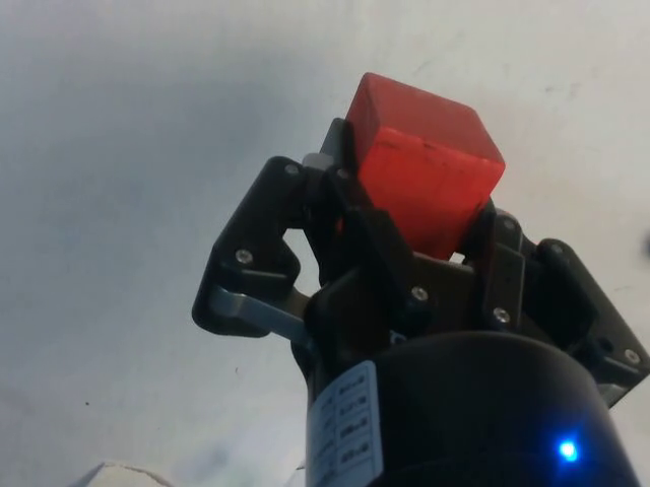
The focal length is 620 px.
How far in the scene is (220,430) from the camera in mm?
570

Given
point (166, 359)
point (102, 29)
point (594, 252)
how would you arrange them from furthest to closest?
point (166, 359) → point (594, 252) → point (102, 29)

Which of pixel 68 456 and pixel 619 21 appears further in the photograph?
pixel 68 456

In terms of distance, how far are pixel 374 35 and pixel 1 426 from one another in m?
0.45

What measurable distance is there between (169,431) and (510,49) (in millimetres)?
426

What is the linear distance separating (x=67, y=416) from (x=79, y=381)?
0.158 ft

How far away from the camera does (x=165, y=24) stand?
34.2 cm

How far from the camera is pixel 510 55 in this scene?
1.213ft

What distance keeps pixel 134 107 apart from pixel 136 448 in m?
0.34

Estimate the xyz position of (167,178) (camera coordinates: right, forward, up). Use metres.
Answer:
(-0.104, 0.401, 0.050)

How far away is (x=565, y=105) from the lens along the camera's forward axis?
1.292ft

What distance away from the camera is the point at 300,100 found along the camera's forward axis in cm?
37.6

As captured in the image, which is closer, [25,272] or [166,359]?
[25,272]

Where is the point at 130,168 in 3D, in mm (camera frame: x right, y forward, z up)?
(-125, 395, 55)

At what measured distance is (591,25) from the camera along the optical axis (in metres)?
0.36

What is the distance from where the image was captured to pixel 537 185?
431 millimetres

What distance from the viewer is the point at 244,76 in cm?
36.4
